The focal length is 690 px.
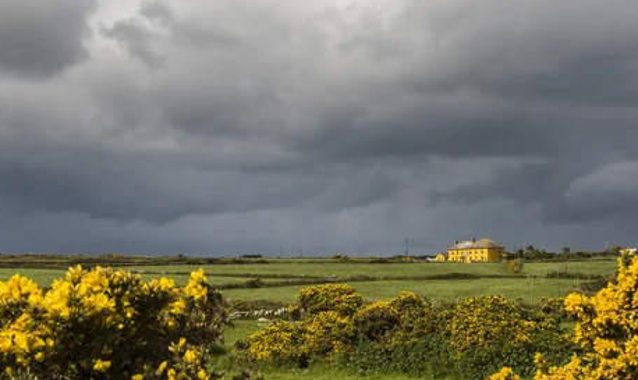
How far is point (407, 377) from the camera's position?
23.3m

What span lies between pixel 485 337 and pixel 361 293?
34.4m

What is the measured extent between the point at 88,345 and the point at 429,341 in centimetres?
2015

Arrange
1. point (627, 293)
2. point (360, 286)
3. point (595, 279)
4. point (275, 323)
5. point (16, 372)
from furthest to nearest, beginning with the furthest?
point (360, 286)
point (595, 279)
point (275, 323)
point (627, 293)
point (16, 372)

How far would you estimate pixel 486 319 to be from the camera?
2362 centimetres

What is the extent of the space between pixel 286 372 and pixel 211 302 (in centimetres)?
1991

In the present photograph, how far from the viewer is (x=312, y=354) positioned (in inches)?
1017

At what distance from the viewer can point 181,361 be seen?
545 centimetres

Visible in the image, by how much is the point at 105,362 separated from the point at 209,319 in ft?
3.33

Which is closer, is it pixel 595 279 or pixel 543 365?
pixel 543 365

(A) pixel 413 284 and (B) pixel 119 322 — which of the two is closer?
(B) pixel 119 322

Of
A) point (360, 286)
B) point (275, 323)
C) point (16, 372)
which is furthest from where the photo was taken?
point (360, 286)

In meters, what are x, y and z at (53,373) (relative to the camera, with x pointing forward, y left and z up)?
(5.44, 2.04, -1.42)

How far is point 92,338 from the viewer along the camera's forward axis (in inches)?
218

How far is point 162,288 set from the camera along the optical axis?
584 cm

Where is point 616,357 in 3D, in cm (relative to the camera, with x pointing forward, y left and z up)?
(881, -387, -218)

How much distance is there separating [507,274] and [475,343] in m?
53.9

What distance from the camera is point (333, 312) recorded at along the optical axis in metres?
27.8

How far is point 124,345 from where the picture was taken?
5.71m

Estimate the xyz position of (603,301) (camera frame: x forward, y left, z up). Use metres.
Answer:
(9.34, -3.92, -1.54)

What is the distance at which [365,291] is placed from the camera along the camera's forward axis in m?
58.6

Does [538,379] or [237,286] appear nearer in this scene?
[538,379]

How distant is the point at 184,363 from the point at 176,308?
609 millimetres
